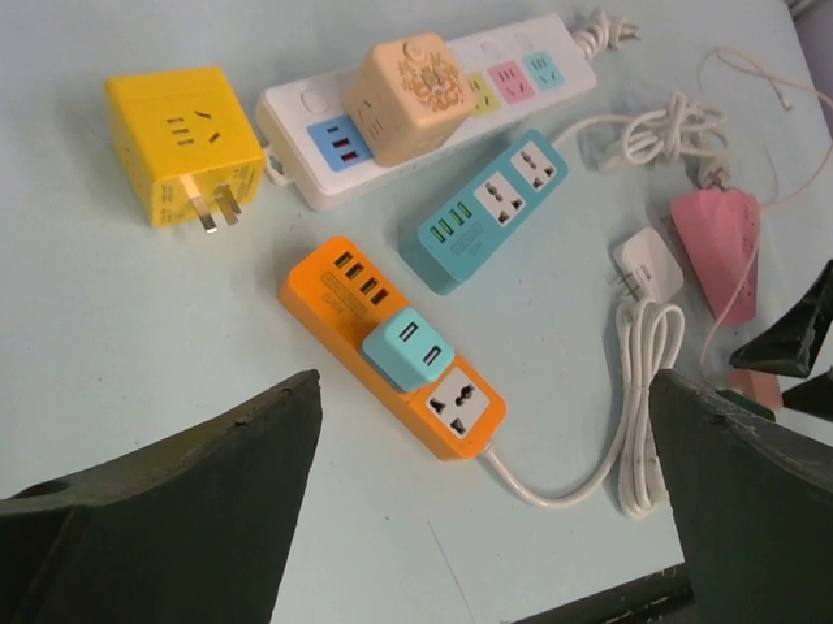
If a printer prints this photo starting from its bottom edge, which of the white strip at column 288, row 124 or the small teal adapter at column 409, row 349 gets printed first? The small teal adapter.
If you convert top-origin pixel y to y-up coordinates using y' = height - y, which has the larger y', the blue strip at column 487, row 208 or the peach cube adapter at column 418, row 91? The peach cube adapter.
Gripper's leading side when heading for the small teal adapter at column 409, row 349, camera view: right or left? Left.
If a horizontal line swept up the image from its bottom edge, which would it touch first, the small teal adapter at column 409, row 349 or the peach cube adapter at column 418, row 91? The small teal adapter.
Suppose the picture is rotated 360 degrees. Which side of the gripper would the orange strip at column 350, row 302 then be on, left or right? Left.
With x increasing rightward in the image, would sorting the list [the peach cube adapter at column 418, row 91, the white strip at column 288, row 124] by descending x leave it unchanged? Yes.
